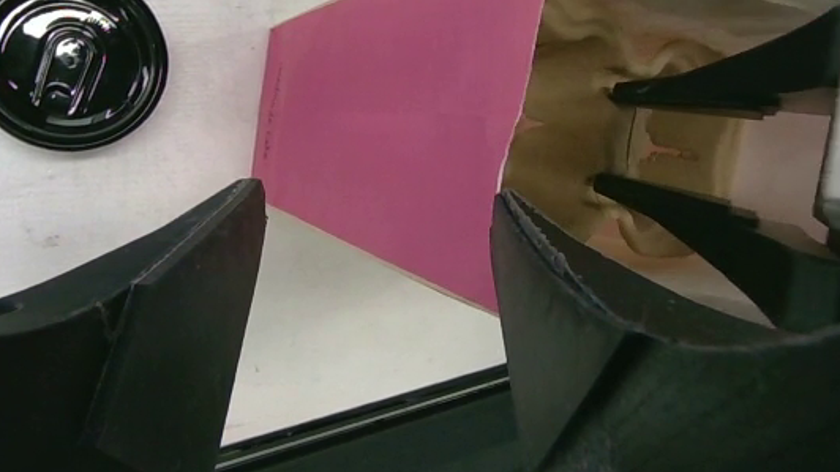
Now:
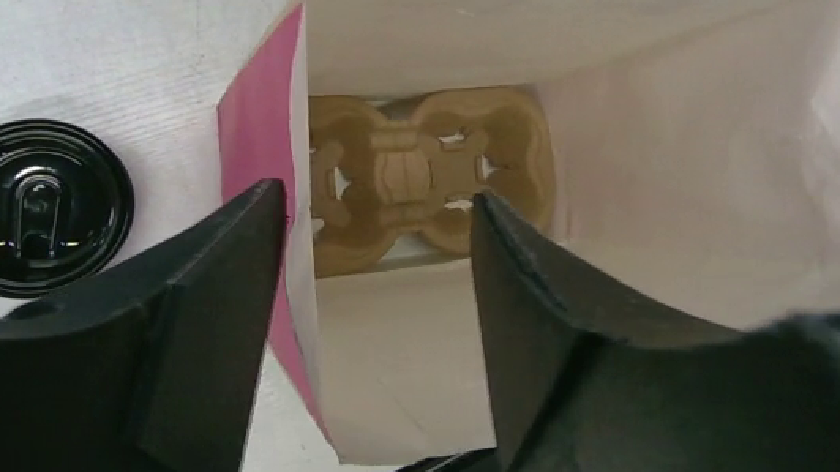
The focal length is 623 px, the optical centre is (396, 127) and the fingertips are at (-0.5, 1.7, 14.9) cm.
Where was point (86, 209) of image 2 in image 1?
[114, 77]
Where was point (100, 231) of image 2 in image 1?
[122, 102]
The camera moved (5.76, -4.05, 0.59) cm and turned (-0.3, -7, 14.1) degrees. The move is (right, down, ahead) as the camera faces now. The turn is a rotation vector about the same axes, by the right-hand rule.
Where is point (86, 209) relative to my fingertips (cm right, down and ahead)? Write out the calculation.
Match in image 1: (114, 77)
Lens distortion: small
Corrected for the turn = (114, 77) rotated by (0.3, 7, -14.1) degrees = (197, 134)
Parallax in x = 197 − 86 = 111 px
Pixels from centre = 197 − 396 = -199 px
Depth = (focal length × move right − pixels from centre × move ahead) / parallax = (623 × 5.76 − (-199) × 0.59) / 111 = (3588.48 − (-117.41)) / 111 = 3705.89 / 111 = 33.4 cm
Right of the camera ≈ -16.8 cm
Down from the camera ≈ 4.4 cm
From the fingertips = (right, down, depth) − fingertips = (-16.8, 4.4, 33.4) − (-0.5, 1.7, 14.9) = (-16.3, 2.7, 18.5) cm
Would the fingertips close on that exact spot? no
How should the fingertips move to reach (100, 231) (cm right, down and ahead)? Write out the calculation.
Match in image 1: (122, 102)
Lens distortion: small
Corrected for the turn = (122, 102) rotated by (0.3, 7, -14.1) degrees = (210, 155)
Parallax in x = 210 − 100 = 110 px
Pixels from centre = 210 − 396 = -186 px
Depth = (focal length × move right − pixels from centre × move ahead) / parallax = (623 × 5.76 − (-186) × 0.59) / 110 = (3588.48 − (-109.74)) / 110 = 3698.22 / 110 = 33.6 cm
Right of the camera ≈ -16.1 cm
Down from the camera ≈ 5.7 cm
From the fingertips = (right, down, depth) − fingertips = (-16.1, 5.7, 33.6) − (-0.5, 1.7, 14.9) = (-15.6, 4.0, 18.7) cm
Would the fingertips close on that exact spot? no
